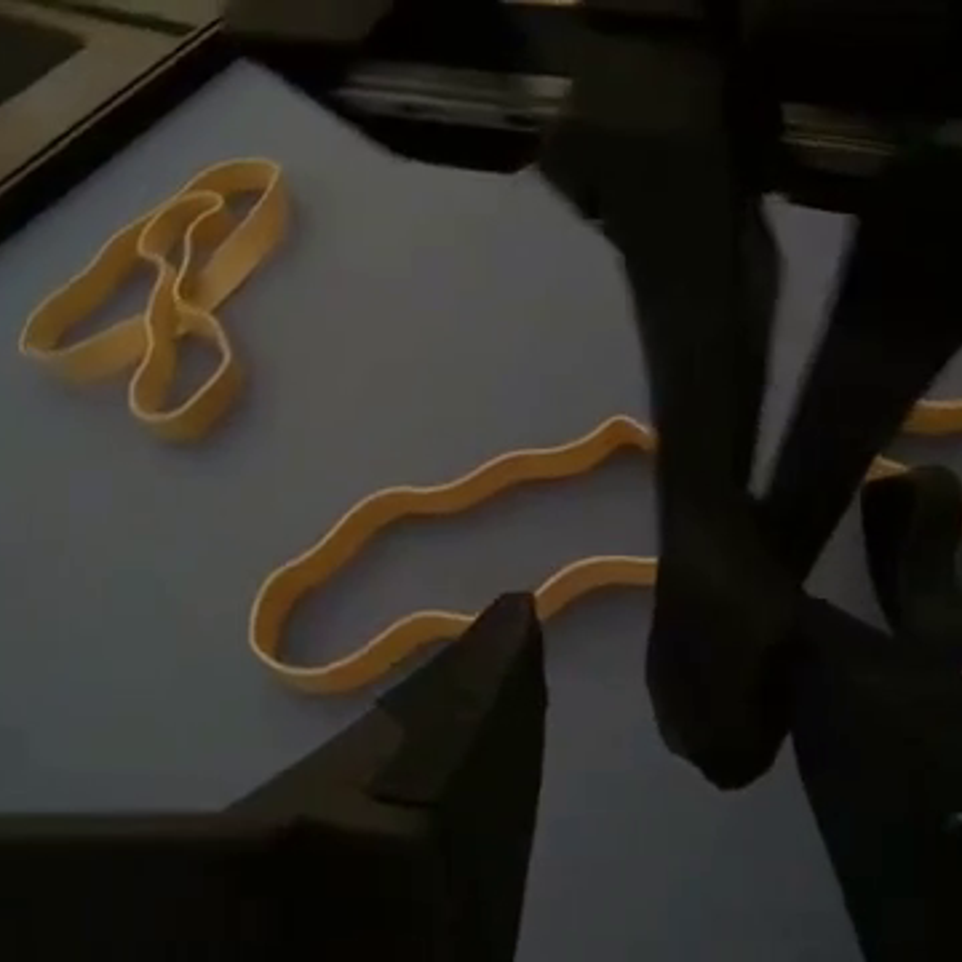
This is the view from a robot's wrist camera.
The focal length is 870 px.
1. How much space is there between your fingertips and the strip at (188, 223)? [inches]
15.3
